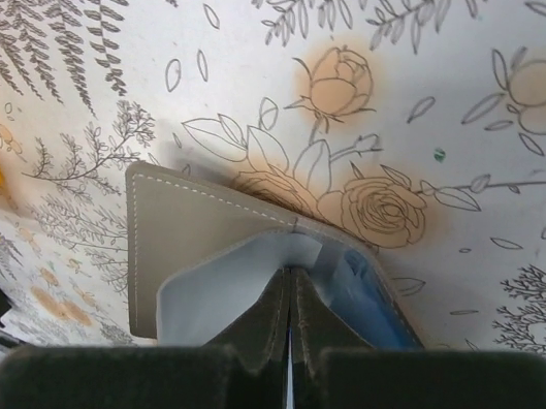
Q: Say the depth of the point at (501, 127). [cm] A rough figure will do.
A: 9 cm
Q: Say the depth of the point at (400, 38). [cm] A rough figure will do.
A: 9 cm
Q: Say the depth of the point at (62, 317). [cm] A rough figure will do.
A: 35 cm
